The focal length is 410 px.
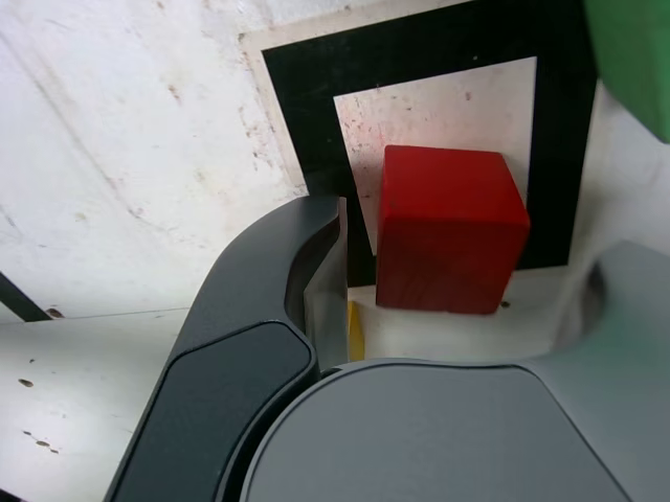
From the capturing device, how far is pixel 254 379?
0.221 feet

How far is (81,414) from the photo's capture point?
0.316m

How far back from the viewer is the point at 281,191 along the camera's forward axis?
0.515 ft

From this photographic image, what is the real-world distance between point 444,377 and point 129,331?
217 millimetres

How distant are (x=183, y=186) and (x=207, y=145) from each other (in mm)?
23

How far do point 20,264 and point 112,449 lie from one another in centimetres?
23.2

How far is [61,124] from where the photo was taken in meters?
0.146

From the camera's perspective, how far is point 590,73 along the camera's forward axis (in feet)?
0.387

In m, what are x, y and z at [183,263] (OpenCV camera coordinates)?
(-0.068, 0.005, 0.189)

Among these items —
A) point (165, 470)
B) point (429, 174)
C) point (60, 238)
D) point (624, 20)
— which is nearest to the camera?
point (165, 470)

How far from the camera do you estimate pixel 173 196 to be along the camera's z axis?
16.3 cm

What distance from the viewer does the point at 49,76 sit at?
0.440ft

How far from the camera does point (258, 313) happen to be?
7.9cm

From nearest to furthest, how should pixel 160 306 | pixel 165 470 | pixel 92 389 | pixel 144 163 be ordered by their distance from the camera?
pixel 165 470 < pixel 144 163 < pixel 160 306 < pixel 92 389

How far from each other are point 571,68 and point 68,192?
0.187 metres

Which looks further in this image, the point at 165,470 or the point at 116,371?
the point at 116,371

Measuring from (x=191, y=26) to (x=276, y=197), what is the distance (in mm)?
63

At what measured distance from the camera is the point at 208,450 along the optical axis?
2.31 inches

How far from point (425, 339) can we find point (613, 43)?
0.487ft

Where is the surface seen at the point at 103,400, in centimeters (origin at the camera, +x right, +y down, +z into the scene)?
(-16.6, 10.8, 29.4)

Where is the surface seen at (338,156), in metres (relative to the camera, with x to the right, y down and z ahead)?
(0.003, -0.034, 0.144)

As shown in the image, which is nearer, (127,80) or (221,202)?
(127,80)

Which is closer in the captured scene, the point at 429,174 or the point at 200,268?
the point at 429,174
